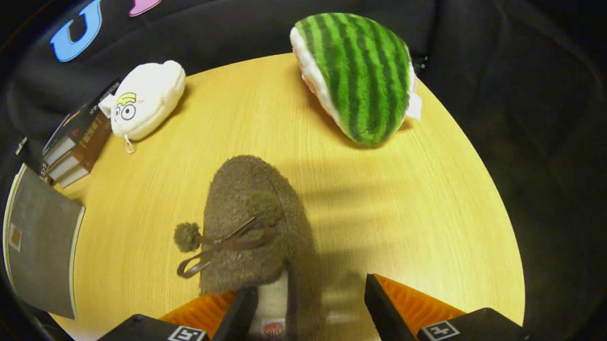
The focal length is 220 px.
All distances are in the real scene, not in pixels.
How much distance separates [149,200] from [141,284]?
5.14 inches

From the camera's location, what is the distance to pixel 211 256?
0.124 meters

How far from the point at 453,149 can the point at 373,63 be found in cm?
14.2

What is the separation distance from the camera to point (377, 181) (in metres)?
0.209

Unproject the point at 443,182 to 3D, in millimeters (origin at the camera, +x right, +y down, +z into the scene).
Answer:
(141, 10, 193)

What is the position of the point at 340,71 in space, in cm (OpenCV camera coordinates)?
(3.4, -11.2, 19.7)

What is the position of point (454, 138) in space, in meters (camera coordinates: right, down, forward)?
(0.185, -0.051, 0.228)

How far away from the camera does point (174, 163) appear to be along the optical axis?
0.950 feet

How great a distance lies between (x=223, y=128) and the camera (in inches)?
12.45

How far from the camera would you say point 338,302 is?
5.57 inches

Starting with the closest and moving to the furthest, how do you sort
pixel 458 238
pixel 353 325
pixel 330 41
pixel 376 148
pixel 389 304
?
pixel 389 304 < pixel 353 325 < pixel 458 238 < pixel 330 41 < pixel 376 148

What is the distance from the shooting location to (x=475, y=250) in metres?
0.141

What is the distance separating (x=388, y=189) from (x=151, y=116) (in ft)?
1.302

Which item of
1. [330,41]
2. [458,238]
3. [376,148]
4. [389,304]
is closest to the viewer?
[389,304]

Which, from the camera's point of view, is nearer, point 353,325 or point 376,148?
point 353,325

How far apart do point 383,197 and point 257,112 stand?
23.2cm

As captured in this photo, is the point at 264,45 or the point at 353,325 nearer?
the point at 353,325

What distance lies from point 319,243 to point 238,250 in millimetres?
78

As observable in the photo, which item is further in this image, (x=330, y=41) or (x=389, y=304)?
(x=330, y=41)

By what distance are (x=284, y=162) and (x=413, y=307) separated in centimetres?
20.3

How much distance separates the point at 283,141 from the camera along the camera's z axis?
269 millimetres

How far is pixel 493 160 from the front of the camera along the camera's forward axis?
47.0 centimetres

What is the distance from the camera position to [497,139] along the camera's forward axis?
43.7cm
